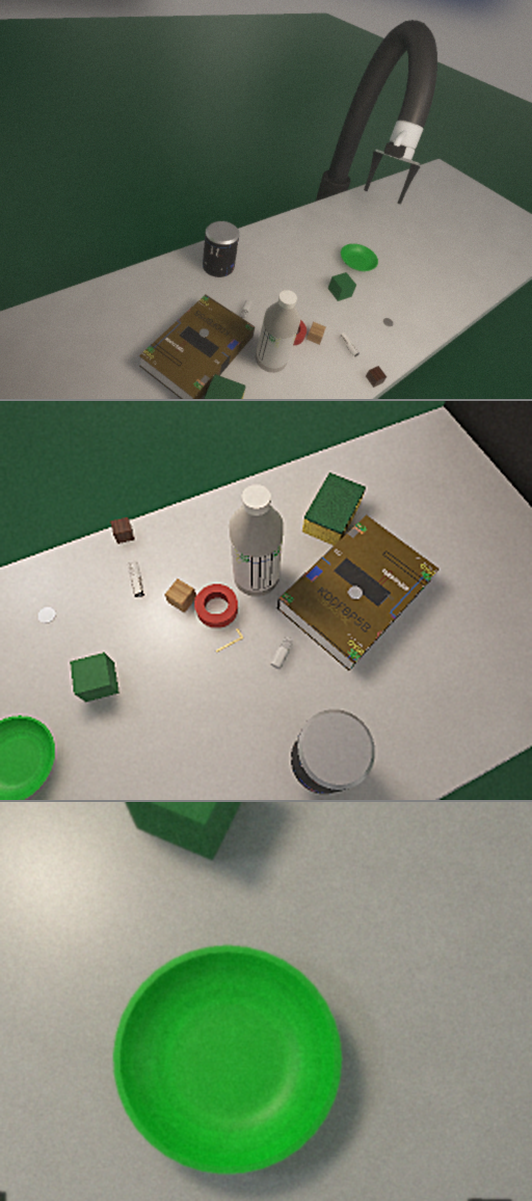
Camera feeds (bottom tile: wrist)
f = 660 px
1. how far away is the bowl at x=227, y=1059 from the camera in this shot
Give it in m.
From where the picture was taken, the bowl at x=227, y=1059 is about 0.293 meters away.
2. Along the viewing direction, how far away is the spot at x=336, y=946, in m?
The spot at x=336, y=946 is at a depth of 0.305 meters.
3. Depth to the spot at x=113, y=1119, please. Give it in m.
The depth of the spot at x=113, y=1119 is 0.292 meters.
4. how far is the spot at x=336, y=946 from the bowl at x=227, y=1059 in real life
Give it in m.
The bowl at x=227, y=1059 and the spot at x=336, y=946 are 0.071 meters apart.
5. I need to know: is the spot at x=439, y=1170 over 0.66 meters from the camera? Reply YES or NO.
NO
